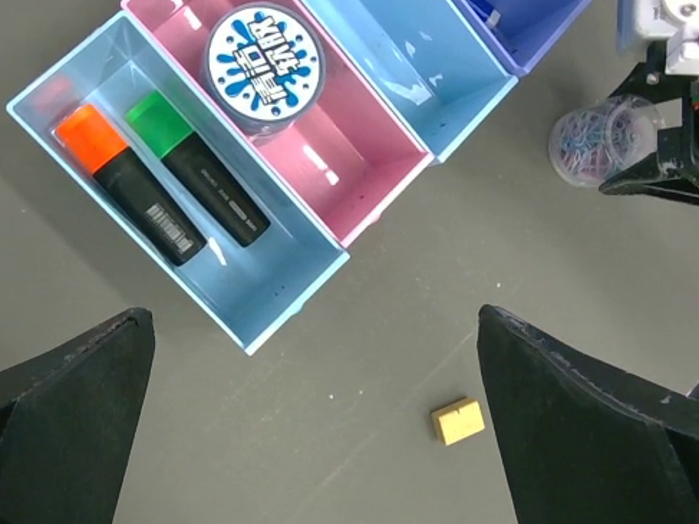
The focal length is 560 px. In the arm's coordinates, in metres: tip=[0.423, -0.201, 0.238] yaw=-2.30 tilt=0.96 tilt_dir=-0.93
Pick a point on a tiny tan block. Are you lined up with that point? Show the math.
Tiny tan block: at (460, 421)
Going straight down, the gripper lands at: (228, 300)
Offset right in the picture ~ 0.163 m
Offset up in the picture ~ -0.086 m
Picture right, in the arm's axes = (cos(yaw), sin(yaw)) = (cos(-2.30), sin(-2.30)) = (-0.666, -0.746)
Picture up, in the arm's axes = (-sin(yaw), cos(yaw)) = (0.746, -0.666)
Move = offset right * picture right + offset up * picture up = 0.163 * (-0.666, -0.746) + (-0.086) * (0.746, -0.666) = (-0.173, -0.064) m
Goal = tip + move = (0.423, -0.201) + (-0.173, -0.064) = (0.250, -0.265) m
Distance to move = sqrt((-0.173)**2 + (-0.064)**2) = 0.184 m
Lined up (within 0.02 m)? 0.184 >= 0.02, so no
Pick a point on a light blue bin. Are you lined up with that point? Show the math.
Light blue bin: at (274, 319)
Going straight down, the gripper lands at: (228, 300)
Offset right in the picture ~ 0.017 m
Offset up in the picture ~ -0.008 m
Picture right, in the arm's axes = (cos(yaw), sin(yaw)) = (cos(-2.30), sin(-2.30)) = (-0.666, -0.746)
Picture up, in the arm's axes = (-sin(yaw), cos(yaw)) = (0.746, -0.666)
Move = offset right * picture right + offset up * picture up = 0.017 * (-0.666, -0.746) + (-0.008) * (0.746, -0.666) = (-0.017, -0.007) m
Goal = tip + move = (0.423, -0.201) + (-0.017, -0.007) = (0.406, -0.208) m
Distance to move = sqrt((-0.017)**2 + (-0.007)**2) = 0.018 m
Lined up (within 0.02 m)? 0.018 < 0.02, so yes
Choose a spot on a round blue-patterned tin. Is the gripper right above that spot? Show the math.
Round blue-patterned tin: at (264, 61)
Going straight down, the gripper lands at: (228, 300)
Offset right in the picture ~ 0.010 m
Offset up in the picture ~ 0.124 m
Picture right, in the arm's axes = (cos(yaw), sin(yaw)) = (cos(-2.30), sin(-2.30)) = (-0.666, -0.746)
Picture up, in the arm's axes = (-sin(yaw), cos(yaw)) = (0.746, -0.666)
Move = offset right * picture right + offset up * picture up = 0.010 * (-0.666, -0.746) + 0.124 * (0.746, -0.666) = (0.086, -0.090) m
Goal = tip + move = (0.423, -0.201) + (0.086, -0.090) = (0.509, -0.291) m
Distance to move = sqrt(0.086**2 + (-0.090)**2) = 0.124 m
Lined up (within 0.02 m)? 0.124 >= 0.02, so no
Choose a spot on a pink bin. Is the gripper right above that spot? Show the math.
Pink bin: at (360, 147)
Going straight down, the gripper lands at: (228, 300)
Offset right in the picture ~ 0.084 m
Offset up in the picture ~ 0.099 m
Picture right, in the arm's axes = (cos(yaw), sin(yaw)) = (cos(-2.30), sin(-2.30)) = (-0.666, -0.746)
Picture up, in the arm's axes = (-sin(yaw), cos(yaw)) = (0.746, -0.666)
Move = offset right * picture right + offset up * picture up = 0.084 * (-0.666, -0.746) + 0.099 * (0.746, -0.666) = (0.018, -0.129) m
Goal = tip + move = (0.423, -0.201) + (0.018, -0.129) = (0.441, -0.330) m
Distance to move = sqrt(0.018**2 + (-0.129)**2) = 0.130 m
Lined up (within 0.02 m)? 0.130 >= 0.02, so no
